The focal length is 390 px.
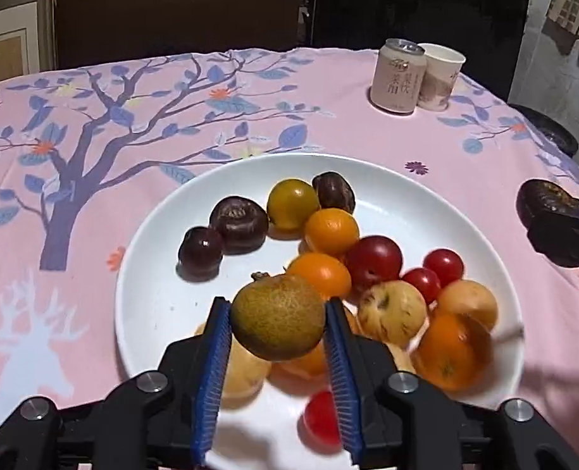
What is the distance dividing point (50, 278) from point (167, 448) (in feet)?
0.76

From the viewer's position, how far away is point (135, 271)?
0.22m

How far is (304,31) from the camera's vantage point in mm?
1247

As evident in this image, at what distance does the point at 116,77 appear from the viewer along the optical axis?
1.564 feet

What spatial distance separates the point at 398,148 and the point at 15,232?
0.40 metres

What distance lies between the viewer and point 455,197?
0.37m

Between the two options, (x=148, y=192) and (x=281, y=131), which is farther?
(x=281, y=131)

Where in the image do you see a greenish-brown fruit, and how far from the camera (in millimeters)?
(278,315), 108 millimeters

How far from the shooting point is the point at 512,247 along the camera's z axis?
319 mm

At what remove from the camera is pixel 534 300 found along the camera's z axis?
0.27 meters

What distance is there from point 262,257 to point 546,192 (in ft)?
0.62

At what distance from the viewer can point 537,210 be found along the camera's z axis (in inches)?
5.48

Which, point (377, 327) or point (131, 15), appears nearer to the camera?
point (377, 327)

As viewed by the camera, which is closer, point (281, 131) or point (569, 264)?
point (569, 264)

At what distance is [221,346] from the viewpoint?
0.328 feet

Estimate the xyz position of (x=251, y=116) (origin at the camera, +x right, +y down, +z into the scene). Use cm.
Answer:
(-4.3, -13.5, 43.0)

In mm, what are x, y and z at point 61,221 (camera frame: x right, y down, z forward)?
(-188, -9, 282)

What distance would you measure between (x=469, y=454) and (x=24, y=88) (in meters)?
0.62
